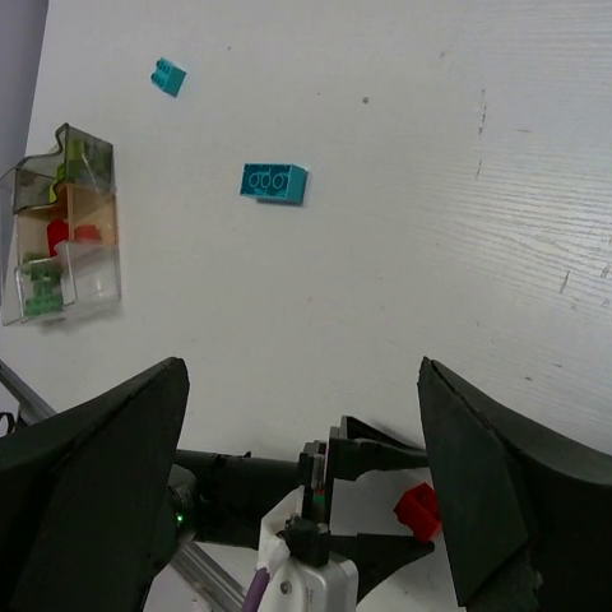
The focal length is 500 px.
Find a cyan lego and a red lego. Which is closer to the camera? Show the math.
Cyan lego: pixel (265, 181), depth: about 47.7 cm
Red lego: pixel (418, 513), depth: about 35.4 cm
Comparison: 35.4 < 47.7
Answer: red lego
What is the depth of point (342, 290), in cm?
43.9
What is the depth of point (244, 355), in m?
0.511
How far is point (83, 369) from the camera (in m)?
0.712
